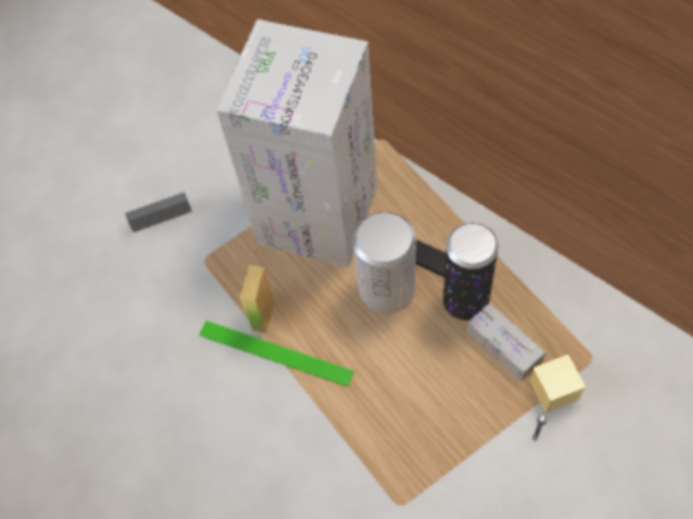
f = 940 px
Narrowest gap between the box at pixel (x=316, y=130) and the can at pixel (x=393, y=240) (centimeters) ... 2
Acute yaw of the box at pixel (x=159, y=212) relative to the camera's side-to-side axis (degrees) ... 21
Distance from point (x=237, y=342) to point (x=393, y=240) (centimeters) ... 23
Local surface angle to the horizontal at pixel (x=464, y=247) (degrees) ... 0
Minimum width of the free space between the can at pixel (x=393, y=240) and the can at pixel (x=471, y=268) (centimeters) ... 3
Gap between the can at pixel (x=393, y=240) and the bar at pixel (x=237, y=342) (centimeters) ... 8
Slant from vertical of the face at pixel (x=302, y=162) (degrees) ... 0
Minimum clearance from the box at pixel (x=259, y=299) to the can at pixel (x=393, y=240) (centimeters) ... 10
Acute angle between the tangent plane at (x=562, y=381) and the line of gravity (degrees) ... 90
